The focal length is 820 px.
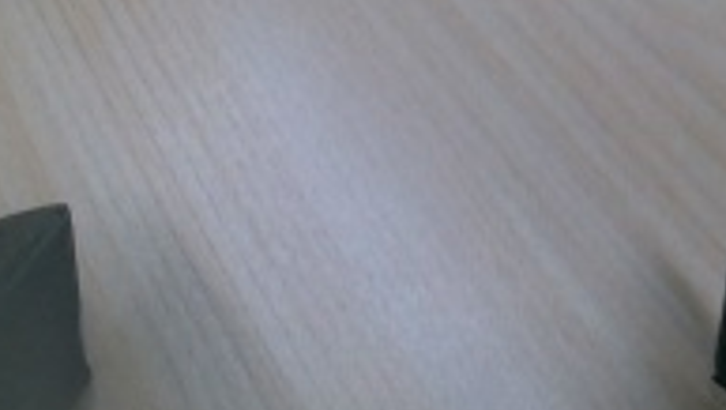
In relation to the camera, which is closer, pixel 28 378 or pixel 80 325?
pixel 28 378

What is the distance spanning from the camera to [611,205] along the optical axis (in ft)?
0.39

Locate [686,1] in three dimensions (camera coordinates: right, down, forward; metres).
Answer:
(0.051, -0.032, 0.131)

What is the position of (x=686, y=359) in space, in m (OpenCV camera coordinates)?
(0.043, 0.021, 0.111)

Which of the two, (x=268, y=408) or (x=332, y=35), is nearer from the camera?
(x=268, y=408)

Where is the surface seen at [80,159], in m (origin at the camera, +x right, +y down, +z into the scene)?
(-0.041, -0.007, 0.117)

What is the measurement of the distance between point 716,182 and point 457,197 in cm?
3.8

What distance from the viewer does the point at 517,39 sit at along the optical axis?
0.13 meters

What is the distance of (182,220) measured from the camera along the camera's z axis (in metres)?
0.12

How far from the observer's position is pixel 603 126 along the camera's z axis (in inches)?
4.84

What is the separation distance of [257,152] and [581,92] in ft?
0.16

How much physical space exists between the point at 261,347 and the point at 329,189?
0.080ft

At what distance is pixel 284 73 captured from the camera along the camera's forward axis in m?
0.12

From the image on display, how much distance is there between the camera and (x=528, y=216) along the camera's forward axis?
0.12 metres

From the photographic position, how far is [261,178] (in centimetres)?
11.7

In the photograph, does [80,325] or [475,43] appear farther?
[475,43]

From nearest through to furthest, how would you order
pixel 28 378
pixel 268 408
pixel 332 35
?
pixel 28 378
pixel 268 408
pixel 332 35

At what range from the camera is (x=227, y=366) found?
10.8 centimetres

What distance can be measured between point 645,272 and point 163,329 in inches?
2.62

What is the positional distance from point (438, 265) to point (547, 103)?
31 mm

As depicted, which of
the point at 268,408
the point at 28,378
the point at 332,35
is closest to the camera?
the point at 28,378

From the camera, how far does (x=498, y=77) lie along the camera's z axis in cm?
12.5
